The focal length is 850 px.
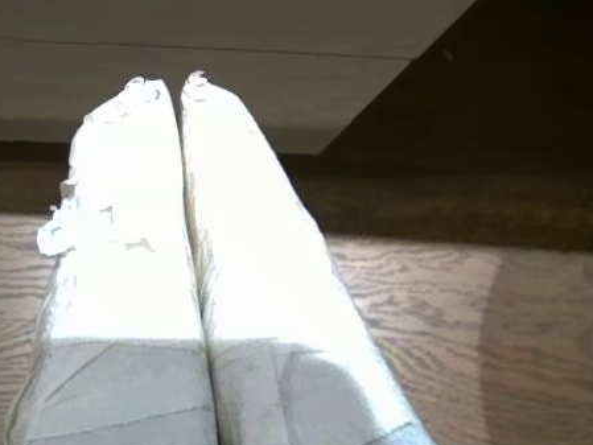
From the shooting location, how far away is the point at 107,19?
0.53 meters

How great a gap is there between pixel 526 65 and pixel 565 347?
0.961 feet

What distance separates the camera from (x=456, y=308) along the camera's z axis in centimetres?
89.6

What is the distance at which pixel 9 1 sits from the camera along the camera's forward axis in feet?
1.64

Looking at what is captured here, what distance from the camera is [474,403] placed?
34.68 inches

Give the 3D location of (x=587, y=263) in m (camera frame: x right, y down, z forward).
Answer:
(0.278, 0.038, 0.938)

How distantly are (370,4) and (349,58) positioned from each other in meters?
0.08

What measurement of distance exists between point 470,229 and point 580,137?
159mm

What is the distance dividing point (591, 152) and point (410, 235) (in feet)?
0.71

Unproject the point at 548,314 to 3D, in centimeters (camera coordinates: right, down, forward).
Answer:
(23.6, 8.7, 91.7)

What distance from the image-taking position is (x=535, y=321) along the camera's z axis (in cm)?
91.2

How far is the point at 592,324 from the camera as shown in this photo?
0.93 meters

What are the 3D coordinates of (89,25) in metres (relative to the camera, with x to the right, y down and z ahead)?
(-0.134, -0.128, 0.539)

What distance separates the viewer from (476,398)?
2.895 ft

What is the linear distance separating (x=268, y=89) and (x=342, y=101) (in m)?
0.06

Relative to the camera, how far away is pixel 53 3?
501 mm

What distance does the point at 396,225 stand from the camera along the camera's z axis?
90.2cm
